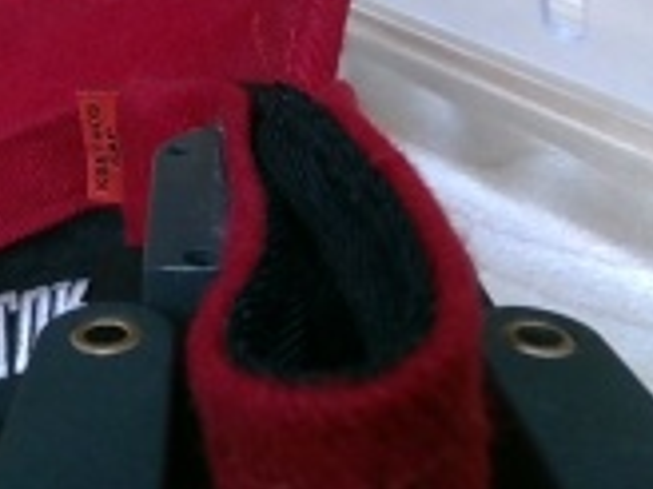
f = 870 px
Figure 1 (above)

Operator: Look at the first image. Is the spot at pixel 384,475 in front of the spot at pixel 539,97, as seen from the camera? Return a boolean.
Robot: True
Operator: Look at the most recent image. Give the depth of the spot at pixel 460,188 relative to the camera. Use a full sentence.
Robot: The distance between the lens and the spot at pixel 460,188 is 228 millimetres.
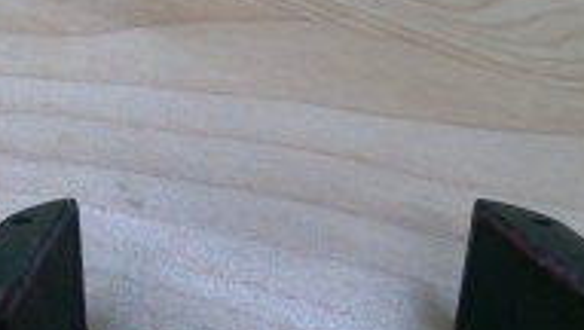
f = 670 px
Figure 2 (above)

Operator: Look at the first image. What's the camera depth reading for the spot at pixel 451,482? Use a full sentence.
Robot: The camera depth at the spot at pixel 451,482 is 67 millimetres.
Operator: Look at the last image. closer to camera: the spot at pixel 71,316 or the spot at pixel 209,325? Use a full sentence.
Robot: Comparing how far the spot at pixel 71,316 and the spot at pixel 209,325 are from the camera, the nearer is the spot at pixel 71,316.
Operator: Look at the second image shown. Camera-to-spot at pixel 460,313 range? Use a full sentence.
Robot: The estimated depth of the spot at pixel 460,313 from the camera is 111 millimetres.
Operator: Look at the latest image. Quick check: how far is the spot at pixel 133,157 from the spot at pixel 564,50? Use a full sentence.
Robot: The distance separating the spot at pixel 133,157 and the spot at pixel 564,50 is roughly 94 millimetres.
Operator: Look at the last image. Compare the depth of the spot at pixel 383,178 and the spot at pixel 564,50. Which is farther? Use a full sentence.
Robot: Comparing the spot at pixel 564,50 and the spot at pixel 383,178, the more distant object is the spot at pixel 564,50.
